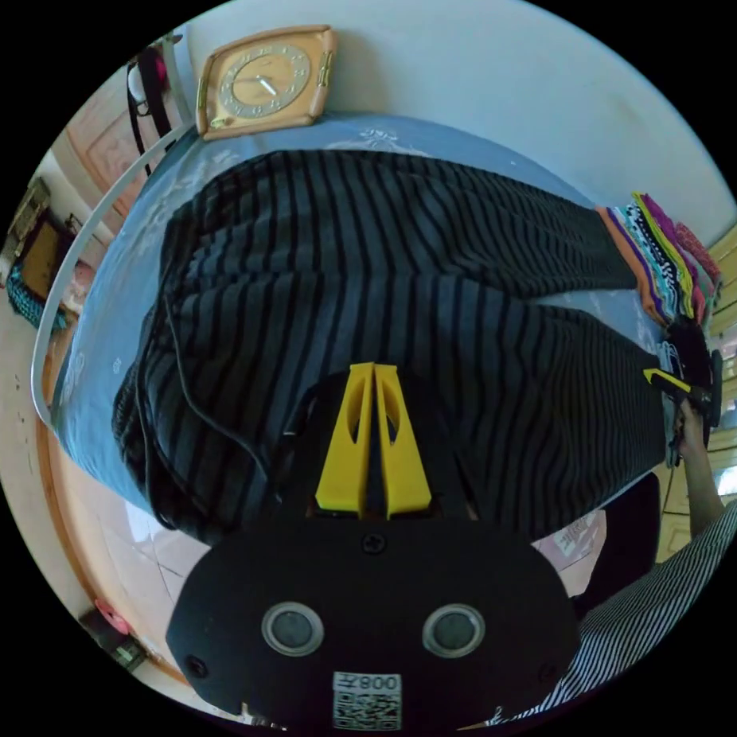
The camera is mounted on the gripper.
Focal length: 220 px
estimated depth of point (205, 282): 23 centimeters.
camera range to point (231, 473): 18 centimeters.
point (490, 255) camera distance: 31 centimeters.
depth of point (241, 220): 26 centimeters.
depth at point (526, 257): 32 centimeters.
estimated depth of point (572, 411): 25 centimeters.
